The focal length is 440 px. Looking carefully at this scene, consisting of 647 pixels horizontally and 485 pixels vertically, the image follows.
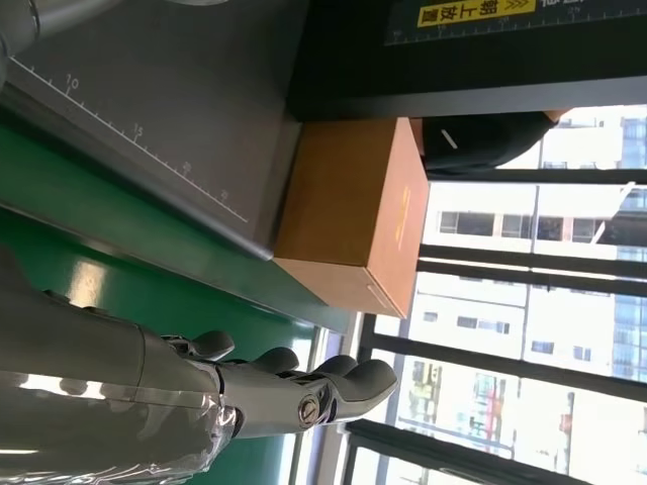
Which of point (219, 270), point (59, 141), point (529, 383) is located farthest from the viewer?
point (529, 383)

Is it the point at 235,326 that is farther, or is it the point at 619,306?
the point at 619,306

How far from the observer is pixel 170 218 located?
340 mm

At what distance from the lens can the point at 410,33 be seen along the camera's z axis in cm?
41.2

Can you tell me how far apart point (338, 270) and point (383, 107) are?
17.4 centimetres

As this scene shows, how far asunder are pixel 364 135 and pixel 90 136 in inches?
12.38

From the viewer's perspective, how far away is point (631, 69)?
342 mm

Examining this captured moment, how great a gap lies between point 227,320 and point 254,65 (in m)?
0.26

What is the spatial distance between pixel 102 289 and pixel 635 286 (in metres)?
3.73

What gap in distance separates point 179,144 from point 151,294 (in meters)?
0.13

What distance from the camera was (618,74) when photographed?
0.34 m

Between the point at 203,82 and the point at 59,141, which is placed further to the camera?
the point at 203,82

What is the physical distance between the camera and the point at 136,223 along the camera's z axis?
310 mm

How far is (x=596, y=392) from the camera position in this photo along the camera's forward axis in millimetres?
2956

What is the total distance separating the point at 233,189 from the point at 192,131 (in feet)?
0.23

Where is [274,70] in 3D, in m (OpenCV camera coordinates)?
(-0.047, -0.164, 0.412)

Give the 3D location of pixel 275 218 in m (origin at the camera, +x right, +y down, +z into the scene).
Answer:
(-0.050, -0.024, 0.441)

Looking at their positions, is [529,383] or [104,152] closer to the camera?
[104,152]

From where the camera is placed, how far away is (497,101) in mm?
385

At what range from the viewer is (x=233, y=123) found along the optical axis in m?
0.36

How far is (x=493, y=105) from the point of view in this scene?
0.39 meters

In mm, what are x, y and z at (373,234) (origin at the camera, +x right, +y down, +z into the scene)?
(51, -8, 460)

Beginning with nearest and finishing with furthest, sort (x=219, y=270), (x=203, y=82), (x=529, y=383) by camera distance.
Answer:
(x=203, y=82)
(x=219, y=270)
(x=529, y=383)
